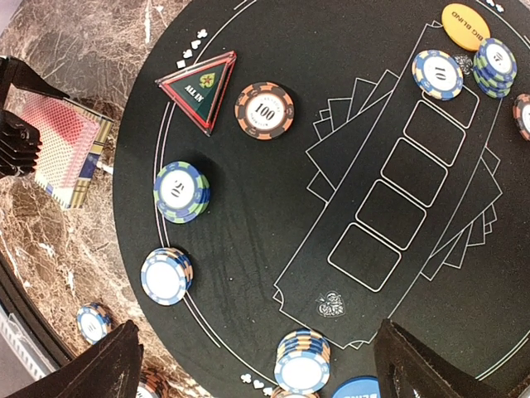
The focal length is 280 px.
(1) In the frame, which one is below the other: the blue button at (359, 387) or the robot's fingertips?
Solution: The blue button at (359, 387).
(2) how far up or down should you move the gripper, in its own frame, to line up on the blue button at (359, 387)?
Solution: 124 millimeters down.
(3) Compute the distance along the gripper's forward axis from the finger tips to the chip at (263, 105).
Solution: Approx. 139 millimeters.
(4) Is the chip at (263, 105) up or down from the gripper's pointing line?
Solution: Up.
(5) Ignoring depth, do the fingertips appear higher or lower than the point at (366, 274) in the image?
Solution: Lower.
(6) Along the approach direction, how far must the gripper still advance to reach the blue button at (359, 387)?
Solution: Approx. 37 millimeters.
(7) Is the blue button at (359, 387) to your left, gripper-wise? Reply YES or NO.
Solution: NO.
